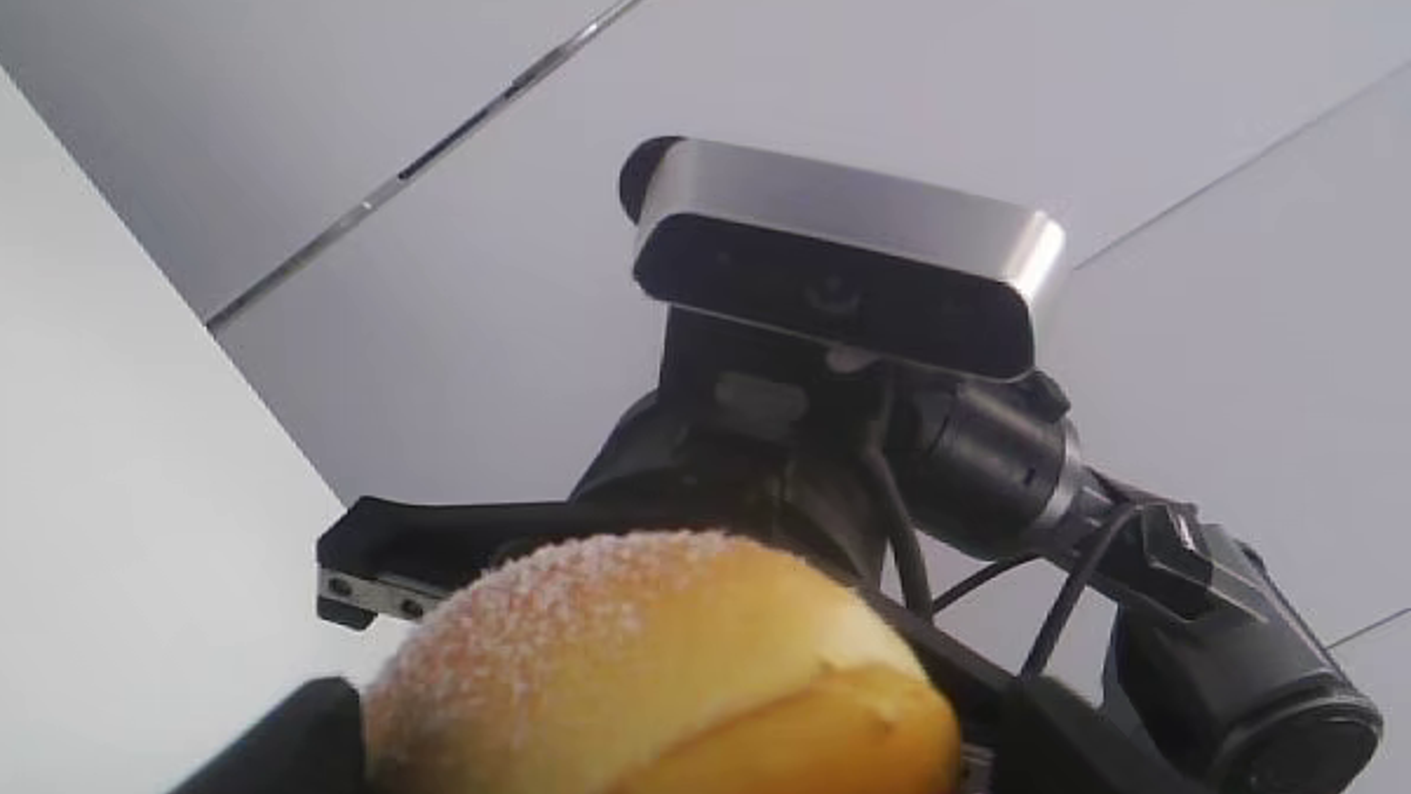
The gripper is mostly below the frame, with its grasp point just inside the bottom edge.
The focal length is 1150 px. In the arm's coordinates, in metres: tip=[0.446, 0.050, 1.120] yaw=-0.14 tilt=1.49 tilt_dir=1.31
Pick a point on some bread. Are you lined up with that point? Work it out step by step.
Bread: at (663, 764)
Where the gripper would land if it went straight down: (684, 761)
Gap right in the picture: about -0.010 m
Gap up in the picture: about -0.012 m
Picture right, in the arm's axes = (cos(yaw), sin(yaw)) = (cos(-0.14), sin(-0.14)) = (0.990, -0.140)
Picture up, in the arm's axes = (-sin(yaw), cos(yaw)) = (0.140, 0.990)
Move = gap right * picture right + gap up * picture up = -0.010 * (0.990, -0.140) + (-0.012) * (0.140, 0.990) = (-0.012, -0.010) m
New position = tip + move = (0.446, 0.050) + (-0.012, -0.010) = (0.434, 0.040) m
Length of the move = sqrt((-0.012)^2 + (-0.010)^2) = 0.016 m
Lined up (within 0.02 m)? 0.016 < 0.02, so yes
